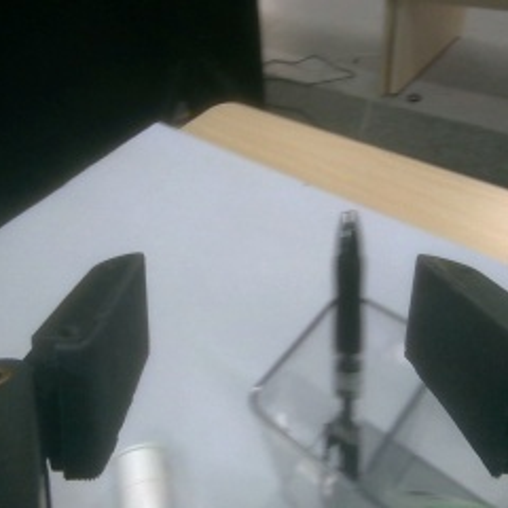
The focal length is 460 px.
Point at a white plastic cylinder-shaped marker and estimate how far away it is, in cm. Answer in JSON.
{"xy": [142, 470], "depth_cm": 22.5}
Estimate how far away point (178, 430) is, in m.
0.260
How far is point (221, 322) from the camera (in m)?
0.306
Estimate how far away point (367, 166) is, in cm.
42.8
